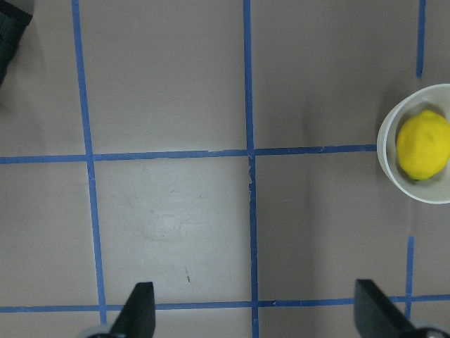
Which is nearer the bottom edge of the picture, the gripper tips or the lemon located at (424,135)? the gripper tips
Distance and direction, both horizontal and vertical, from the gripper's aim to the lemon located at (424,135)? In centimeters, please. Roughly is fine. right by 24 centimeters; up by 7 centimeters
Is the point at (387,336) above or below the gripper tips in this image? below
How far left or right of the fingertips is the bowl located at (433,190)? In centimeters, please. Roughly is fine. right by 27 centimeters
